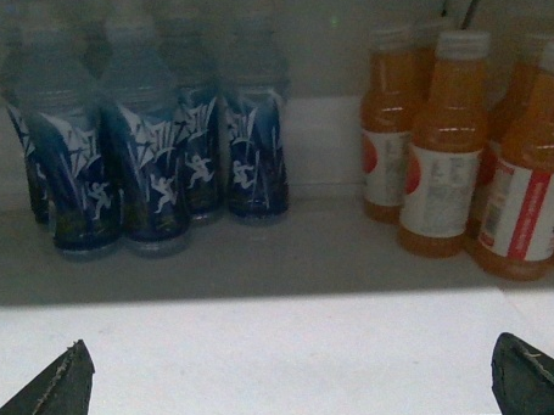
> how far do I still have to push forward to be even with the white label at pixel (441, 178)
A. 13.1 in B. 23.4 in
A.
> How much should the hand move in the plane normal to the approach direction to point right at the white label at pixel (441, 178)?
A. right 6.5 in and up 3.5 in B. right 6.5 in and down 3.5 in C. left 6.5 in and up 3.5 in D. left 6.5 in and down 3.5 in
B.
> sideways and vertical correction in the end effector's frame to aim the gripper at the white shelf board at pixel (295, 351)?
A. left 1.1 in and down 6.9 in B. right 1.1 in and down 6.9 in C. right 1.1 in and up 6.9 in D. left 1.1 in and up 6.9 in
B.
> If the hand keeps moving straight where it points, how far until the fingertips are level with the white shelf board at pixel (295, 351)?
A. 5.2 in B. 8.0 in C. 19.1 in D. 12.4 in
B.
